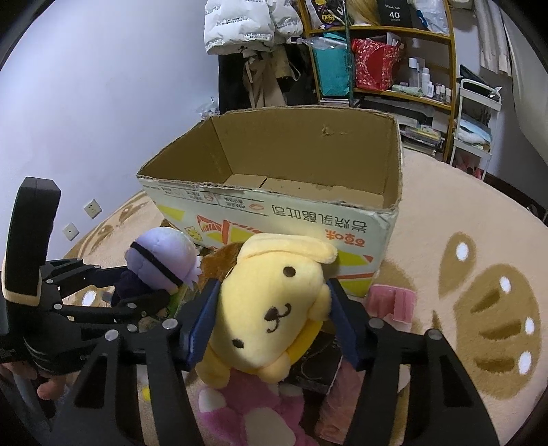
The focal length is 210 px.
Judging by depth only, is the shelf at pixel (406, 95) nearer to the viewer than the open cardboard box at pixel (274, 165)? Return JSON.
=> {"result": false}
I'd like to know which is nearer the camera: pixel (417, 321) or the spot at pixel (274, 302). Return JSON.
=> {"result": "spot at pixel (274, 302)"}
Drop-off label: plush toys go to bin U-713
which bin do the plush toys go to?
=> Bin U-713
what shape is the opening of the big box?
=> Roughly rectangular
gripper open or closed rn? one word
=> Open
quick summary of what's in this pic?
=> Black gripper fingers are around a pale yellow plush toy, with more soft toys and an open box behind it and shelves in the background.
